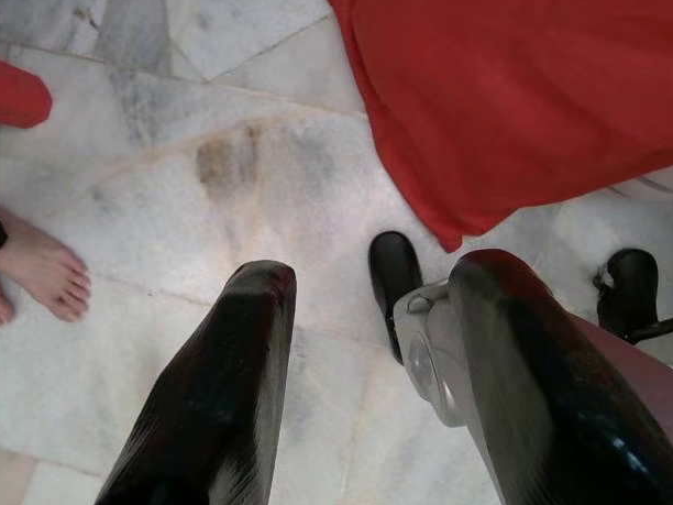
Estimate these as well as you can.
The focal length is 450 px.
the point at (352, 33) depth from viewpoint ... 57.9 centimetres.
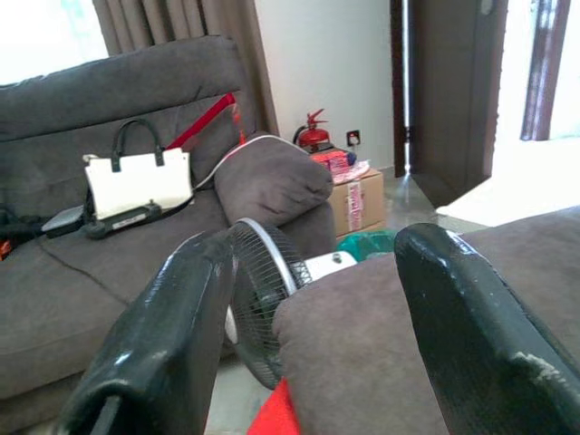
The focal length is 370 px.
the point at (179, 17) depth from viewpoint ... 145.2 centimetres.
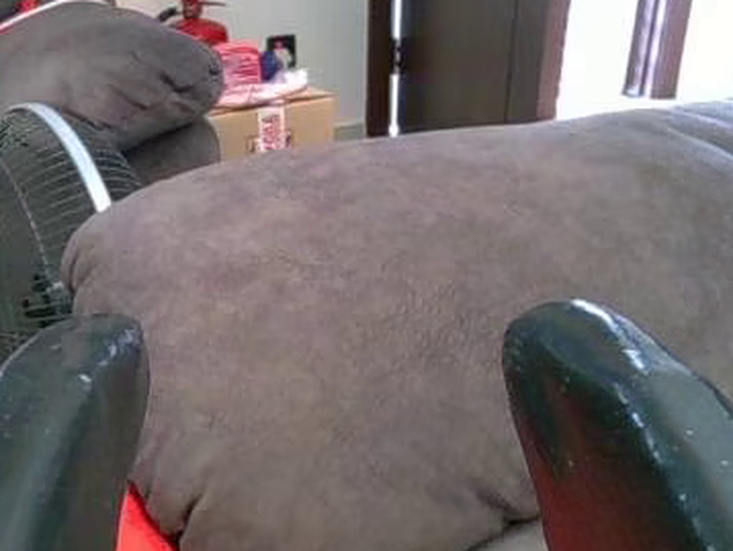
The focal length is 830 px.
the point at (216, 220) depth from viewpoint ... 44.0 centimetres.
